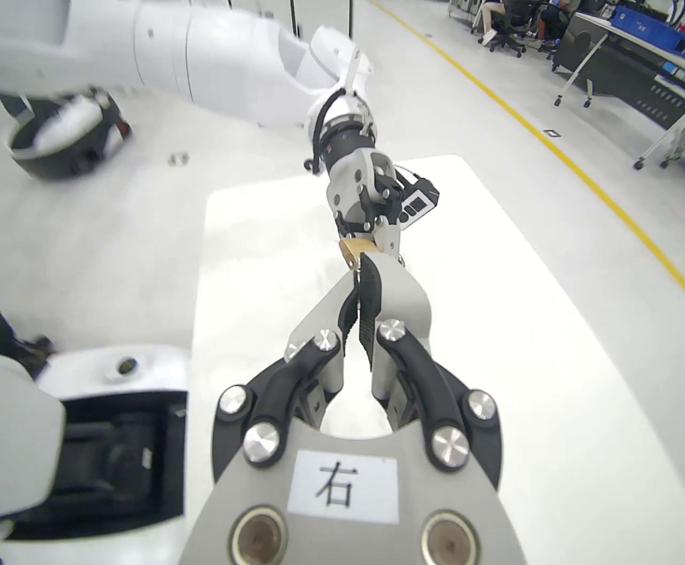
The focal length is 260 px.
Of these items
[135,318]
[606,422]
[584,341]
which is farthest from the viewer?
[135,318]

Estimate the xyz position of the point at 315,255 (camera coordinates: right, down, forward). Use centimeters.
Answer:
(-5.6, -2.8, 46.3)

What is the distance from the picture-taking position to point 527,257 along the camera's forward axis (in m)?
0.45

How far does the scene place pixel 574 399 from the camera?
0.32 meters

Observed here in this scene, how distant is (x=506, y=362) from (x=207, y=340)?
0.45m

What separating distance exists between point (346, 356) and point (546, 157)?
232.4 cm

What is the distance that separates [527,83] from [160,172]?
365.9cm

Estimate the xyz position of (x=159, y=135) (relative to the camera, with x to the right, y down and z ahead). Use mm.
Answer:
(-1542, -1115, 1957)

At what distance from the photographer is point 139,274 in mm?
1217

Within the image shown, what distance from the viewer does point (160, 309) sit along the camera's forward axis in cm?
112.1

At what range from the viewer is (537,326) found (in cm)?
38.0

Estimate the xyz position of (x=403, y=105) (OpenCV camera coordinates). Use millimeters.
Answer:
(519, -1520, 2279)

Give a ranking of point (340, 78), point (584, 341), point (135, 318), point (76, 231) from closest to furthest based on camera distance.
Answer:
point (340, 78) → point (584, 341) → point (135, 318) → point (76, 231)

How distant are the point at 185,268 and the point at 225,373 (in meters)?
1.11

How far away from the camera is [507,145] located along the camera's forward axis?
6.315 ft

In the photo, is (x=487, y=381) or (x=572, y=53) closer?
(x=487, y=381)

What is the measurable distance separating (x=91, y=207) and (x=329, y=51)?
80.54 inches

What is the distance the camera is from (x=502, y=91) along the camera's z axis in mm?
2468

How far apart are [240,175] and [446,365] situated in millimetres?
1727

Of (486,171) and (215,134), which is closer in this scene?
(486,171)

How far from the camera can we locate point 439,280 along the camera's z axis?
0.43 metres

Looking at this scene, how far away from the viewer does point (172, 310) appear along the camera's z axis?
1121 mm

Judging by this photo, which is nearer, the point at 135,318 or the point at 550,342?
the point at 550,342
